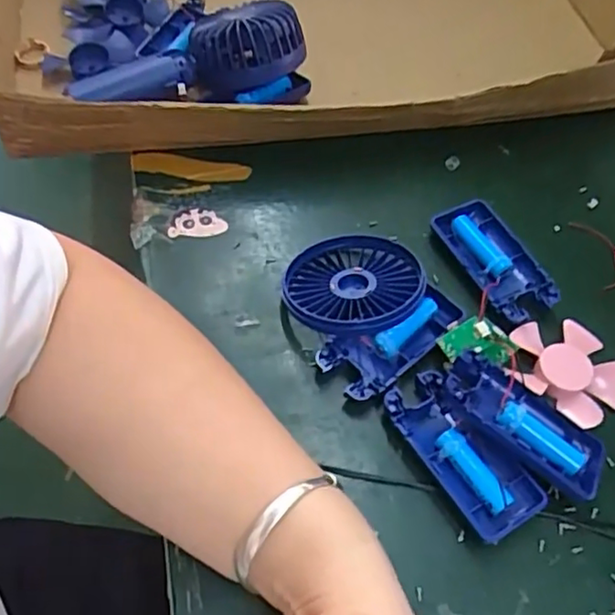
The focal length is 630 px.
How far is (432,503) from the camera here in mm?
336

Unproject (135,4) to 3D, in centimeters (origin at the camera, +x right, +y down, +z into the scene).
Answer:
(-13.5, -23.8, 49.9)

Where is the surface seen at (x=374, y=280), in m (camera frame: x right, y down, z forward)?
(0.042, -0.017, 0.395)

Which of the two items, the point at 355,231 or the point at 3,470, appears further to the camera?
the point at 3,470

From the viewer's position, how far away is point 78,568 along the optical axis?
1.547 ft

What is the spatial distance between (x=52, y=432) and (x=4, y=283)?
8.1 centimetres

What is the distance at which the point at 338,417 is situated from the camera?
36.5 cm

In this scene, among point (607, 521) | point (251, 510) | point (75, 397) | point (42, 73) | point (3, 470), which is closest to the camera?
point (251, 510)

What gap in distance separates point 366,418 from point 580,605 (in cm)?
14.3

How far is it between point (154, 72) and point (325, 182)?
145 millimetres

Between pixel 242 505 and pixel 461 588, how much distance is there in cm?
12.6

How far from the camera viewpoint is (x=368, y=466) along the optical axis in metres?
0.346

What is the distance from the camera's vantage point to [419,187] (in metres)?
0.470

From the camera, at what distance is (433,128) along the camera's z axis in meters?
0.490

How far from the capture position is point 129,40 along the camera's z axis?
488 millimetres

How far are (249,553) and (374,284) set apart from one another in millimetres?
184

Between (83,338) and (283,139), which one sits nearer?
(83,338)

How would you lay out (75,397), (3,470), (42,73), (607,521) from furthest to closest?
(3,470), (42,73), (607,521), (75,397)

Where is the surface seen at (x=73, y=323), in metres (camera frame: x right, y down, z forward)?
(-0.114, 0.008, 0.310)

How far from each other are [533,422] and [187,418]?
0.617ft

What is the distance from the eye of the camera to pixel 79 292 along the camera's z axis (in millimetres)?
321

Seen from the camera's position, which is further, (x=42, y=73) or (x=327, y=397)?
(x=42, y=73)

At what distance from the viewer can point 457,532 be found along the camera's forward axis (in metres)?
0.329
